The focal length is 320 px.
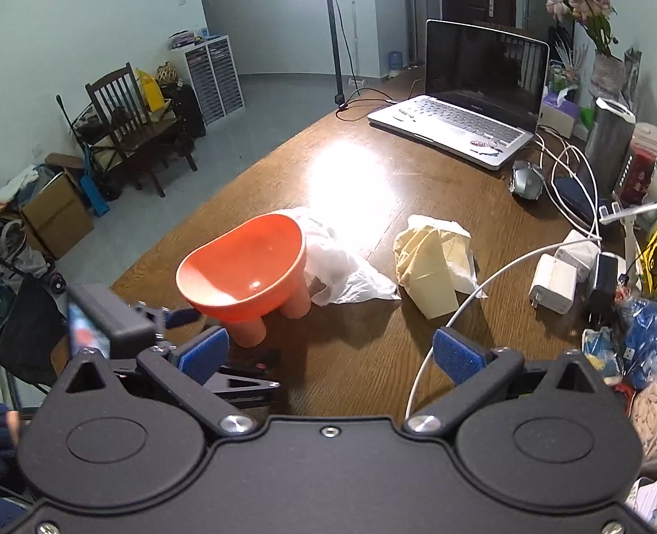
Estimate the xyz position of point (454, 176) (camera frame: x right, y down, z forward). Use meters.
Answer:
(0.201, -0.146, 0.470)

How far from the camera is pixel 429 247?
0.951 feet

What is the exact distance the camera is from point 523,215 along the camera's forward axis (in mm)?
384

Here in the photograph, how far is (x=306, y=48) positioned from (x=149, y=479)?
12.992ft

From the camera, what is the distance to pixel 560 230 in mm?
350

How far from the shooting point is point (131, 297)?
40.0cm

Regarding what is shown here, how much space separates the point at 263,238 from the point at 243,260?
0.111 feet

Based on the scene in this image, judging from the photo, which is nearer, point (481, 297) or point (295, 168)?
point (481, 297)

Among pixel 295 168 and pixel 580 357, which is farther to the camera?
pixel 295 168

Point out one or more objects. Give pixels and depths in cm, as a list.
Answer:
- glossy orange footed plastic bowl [244,268]: 34.4 cm
- crumpled white tissue [343,264]: 32.5 cm
- cream crumpled cloth [432,264]: 29.2 cm
- brown wooden table [372,362]: 28.3 cm

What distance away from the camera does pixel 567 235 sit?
0.340 metres

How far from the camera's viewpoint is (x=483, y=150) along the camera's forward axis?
48.9 cm

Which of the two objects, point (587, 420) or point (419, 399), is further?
point (419, 399)

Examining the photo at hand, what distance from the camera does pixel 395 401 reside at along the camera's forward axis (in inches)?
9.93

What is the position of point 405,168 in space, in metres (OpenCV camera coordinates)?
(0.128, -0.165, 0.503)

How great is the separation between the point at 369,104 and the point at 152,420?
83.4 cm

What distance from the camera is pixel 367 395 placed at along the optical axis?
0.856 feet

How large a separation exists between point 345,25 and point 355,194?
3.275 m
